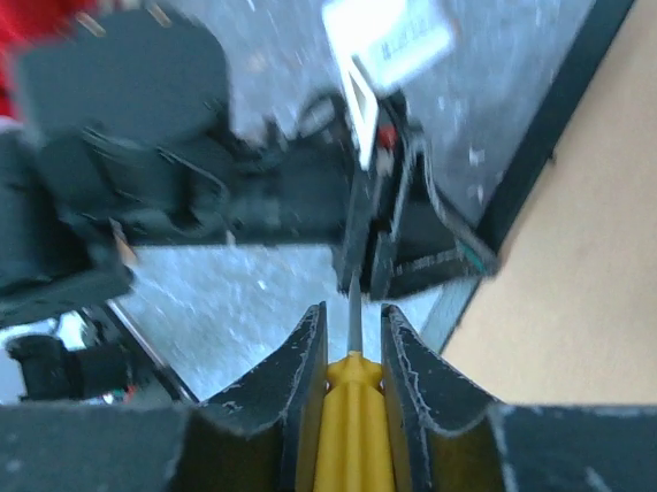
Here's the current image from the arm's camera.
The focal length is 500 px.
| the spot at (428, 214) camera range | 10.0 inches. |
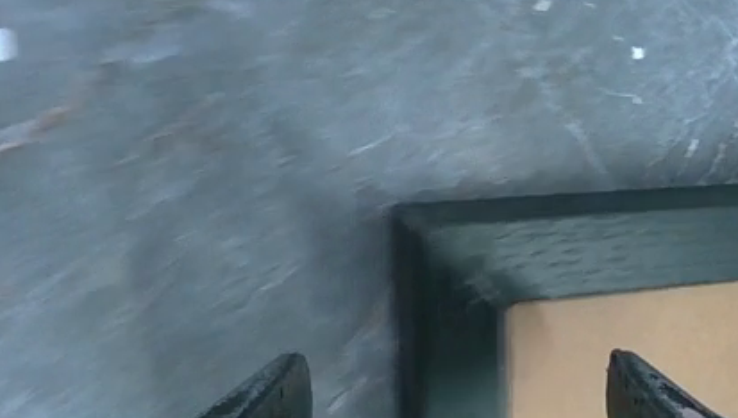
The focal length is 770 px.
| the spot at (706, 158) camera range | 7.3 inches. |
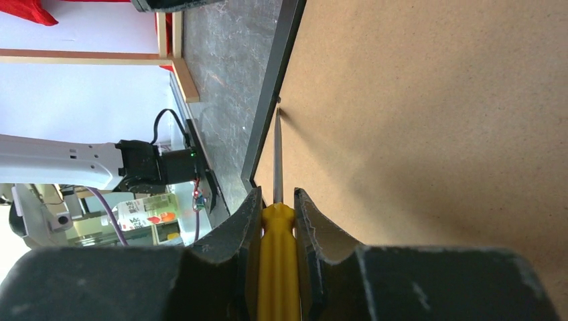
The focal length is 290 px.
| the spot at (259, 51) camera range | 10.7 inches. |
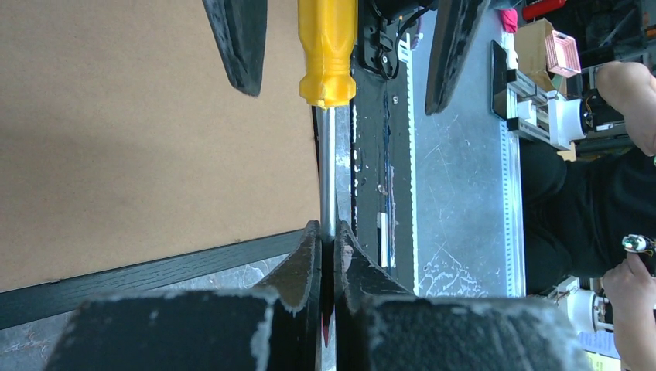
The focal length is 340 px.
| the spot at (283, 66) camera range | 12.5 inches. |
